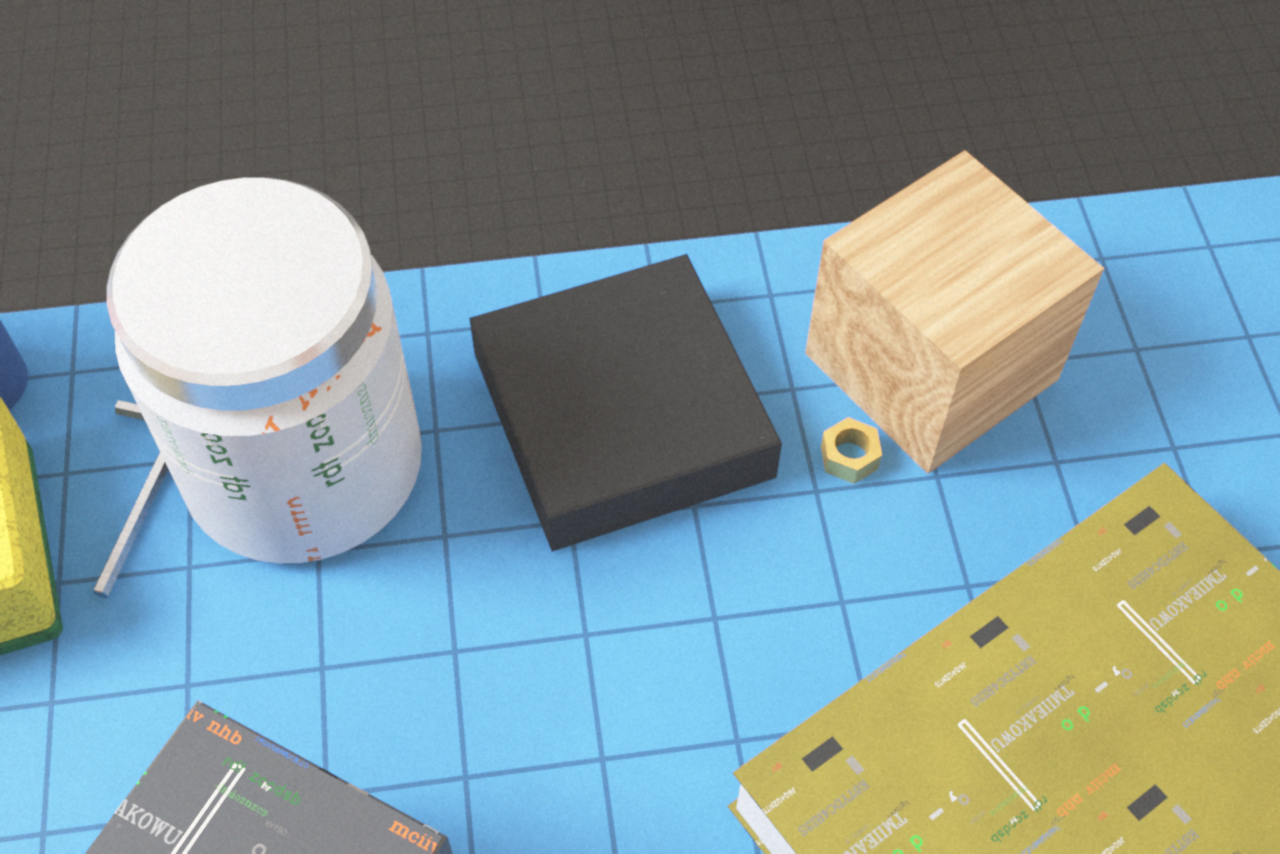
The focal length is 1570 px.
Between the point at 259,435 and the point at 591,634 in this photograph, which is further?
the point at 591,634

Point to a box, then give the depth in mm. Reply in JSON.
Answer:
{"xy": [623, 401], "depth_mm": 456}

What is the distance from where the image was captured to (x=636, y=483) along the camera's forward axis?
1.447ft

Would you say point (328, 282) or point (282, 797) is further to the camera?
point (328, 282)

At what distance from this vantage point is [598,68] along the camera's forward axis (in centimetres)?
170.5

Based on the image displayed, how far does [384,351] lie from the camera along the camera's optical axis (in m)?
0.402

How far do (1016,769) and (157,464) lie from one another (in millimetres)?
259

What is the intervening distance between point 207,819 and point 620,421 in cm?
17.1

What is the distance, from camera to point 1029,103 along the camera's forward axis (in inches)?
66.15

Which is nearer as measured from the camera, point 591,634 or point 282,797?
point 282,797

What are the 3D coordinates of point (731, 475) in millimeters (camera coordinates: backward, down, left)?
(-454, 14, -27)

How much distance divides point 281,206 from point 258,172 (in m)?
1.276

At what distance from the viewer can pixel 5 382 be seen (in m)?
0.470

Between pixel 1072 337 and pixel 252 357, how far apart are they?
0.785 feet

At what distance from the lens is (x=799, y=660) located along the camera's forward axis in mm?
435

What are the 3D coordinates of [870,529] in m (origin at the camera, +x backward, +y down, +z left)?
(-0.458, 0.030, -0.067)

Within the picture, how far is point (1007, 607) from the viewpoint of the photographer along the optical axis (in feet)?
1.364

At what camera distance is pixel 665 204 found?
1.602 metres

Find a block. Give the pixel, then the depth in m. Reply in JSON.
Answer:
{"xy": [948, 308], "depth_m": 0.431}
